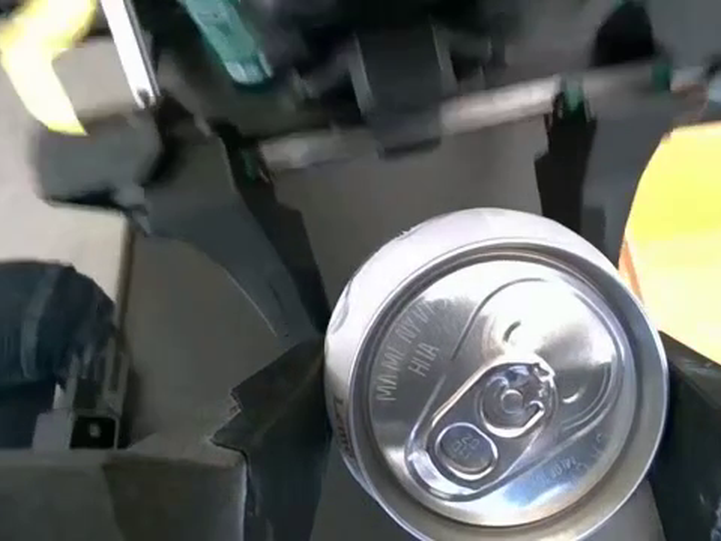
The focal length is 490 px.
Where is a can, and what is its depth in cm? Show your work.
Pixel: (496, 382)
Endpoints: (326, 374), (666, 374)
Apparent span = 666 - 326 = 340 px
Physical span ≈ 5.8 cm
Depth = focal length · physical span / apparent span = 490 · 5.8 / 340 = 8.4 cm
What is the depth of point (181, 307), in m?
0.396
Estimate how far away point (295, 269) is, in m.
0.127
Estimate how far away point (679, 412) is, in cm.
7.6
